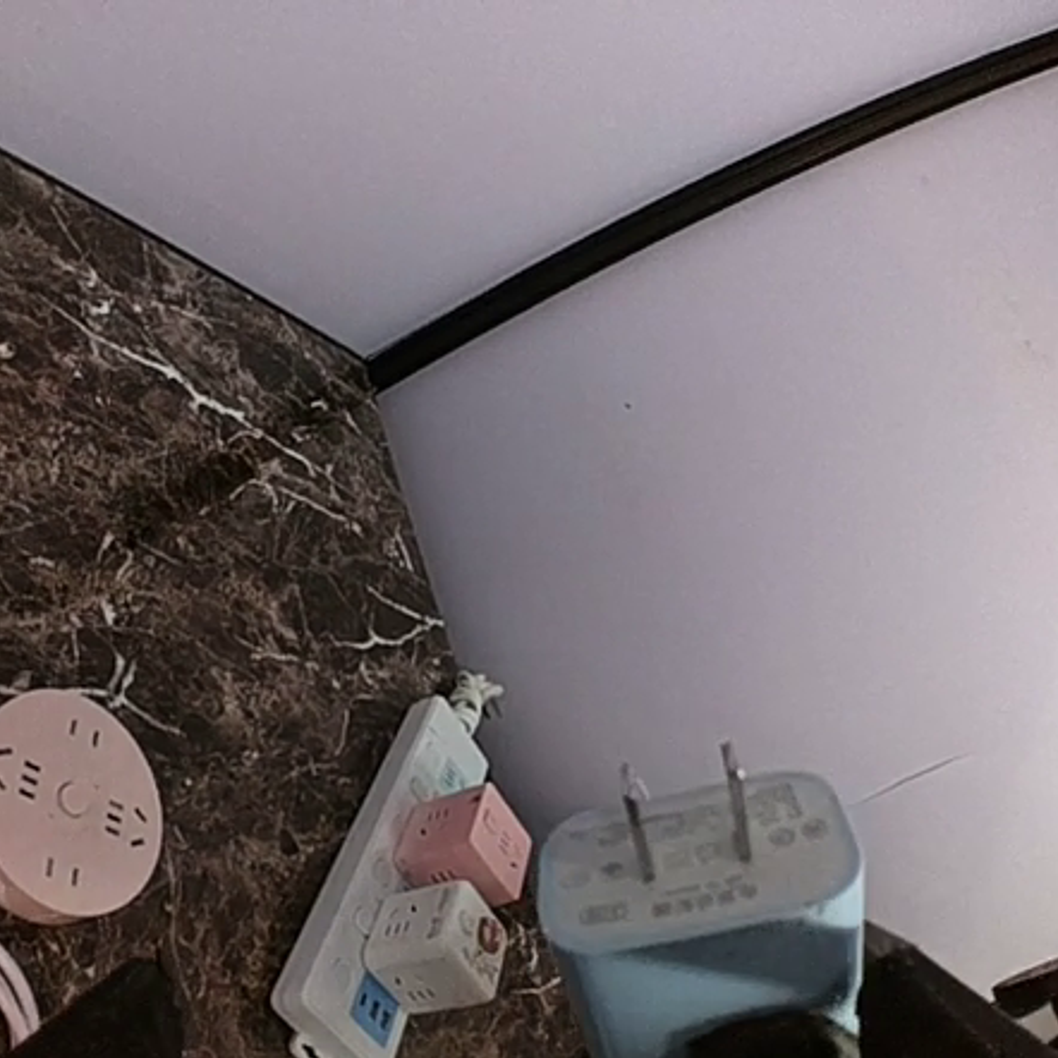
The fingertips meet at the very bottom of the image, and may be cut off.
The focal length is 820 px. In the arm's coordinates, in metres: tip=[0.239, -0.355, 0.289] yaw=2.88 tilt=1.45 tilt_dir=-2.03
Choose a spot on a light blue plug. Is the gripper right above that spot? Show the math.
Light blue plug: at (688, 951)
Where the gripper would land: (531, 1013)
Gap right in the picture ≈ 0.002 m
Gap up in the picture ≈ 0.004 m
Picture right, in the arm's axes = (cos(yaw), sin(yaw)) = (cos(2.88), sin(2.88)) = (-0.966, 0.259)
Picture up, in the arm's axes = (-sin(yaw), cos(yaw)) = (-0.259, -0.966)
Move = gap right · picture right + gap up · picture up = 0.002 · (-0.966, 0.259) + 0.004 · (-0.259, -0.966) = (-0.003, -0.003) m
New position = tip + move = (0.239, -0.355) + (-0.003, -0.003) = (0.236, -0.358) m
Length of the move = √((-0.003)² + (-0.003)²) = 0.004 m
Lined up (within 0.02 m)? 0.004 < 0.02, so yes
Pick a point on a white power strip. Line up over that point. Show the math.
White power strip: at (336, 1006)
Where the gripper would land: (531, 1013)
Gap right in the picture ≈ 0.217 m (measured parallel to the ground, though from here the point appears left of the landing spot)
Gap up in the picture ≈ 0.129 m
Picture right, in the arm's axes = (cos(yaw), sin(yaw)) = (cos(2.88), sin(2.88)) = (-0.966, 0.259)
Picture up, in the arm's axes = (-sin(yaw), cos(yaw)) = (-0.259, -0.966)
Move = gap right · picture right + gap up · picture up = 0.217 · (-0.966, 0.259) + 0.129 · (-0.259, -0.966) = (-0.243, -0.068) m
New position = tip + move = (0.239, -0.355) + (-0.243, -0.068) = (-0.004, -0.423) m
Length of the move = √((-0.243)² + (-0.068)²) = 0.252 m
Lined up before moving (within 0.02 m)? 0.252 ≥ 0.02, so no
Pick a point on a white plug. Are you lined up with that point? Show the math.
White plug: at (439, 939)
Where the gripper would land: (531, 1013)
Gap right in the picture ≈ 0.230 m (measured parallel to the ground, though from here the point appears left of the landing spot)
Gap up in the picture ≈ 0.165 m
Picture right, in the arm's axes = (cos(yaw), sin(yaw)) = (cos(2.88), sin(2.88)) = (-0.966, 0.259)
Picture up, in the arm's axes = (-sin(yaw), cos(yaw)) = (-0.259, -0.966)
Move = gap right · picture right + gap up · picture up = 0.230 · (-0.966, 0.259) + 0.165 · (-0.259, -0.966) = (-0.265, -0.100) m
New position = tip + move = (0.239, -0.355) + (-0.265, -0.100) = (-0.026, -0.455) m
Length of the move = √((-0.265)² + (-0.100)²) = 0.283 m
Lined up (within 0.02 m)? 0.283 ≥ 0.02, so no
